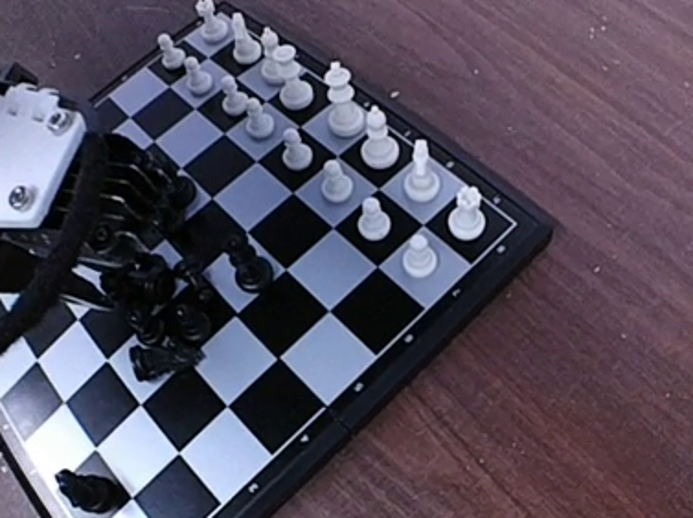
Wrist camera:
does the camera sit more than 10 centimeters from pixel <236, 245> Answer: Yes.
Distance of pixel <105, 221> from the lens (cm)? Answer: 16.4 centimeters.
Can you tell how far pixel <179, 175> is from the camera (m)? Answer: 0.328 meters.
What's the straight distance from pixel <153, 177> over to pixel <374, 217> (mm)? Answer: 142 millimeters.
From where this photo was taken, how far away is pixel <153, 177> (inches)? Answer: 7.0 inches.
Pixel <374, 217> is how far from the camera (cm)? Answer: 30.2 centimeters.
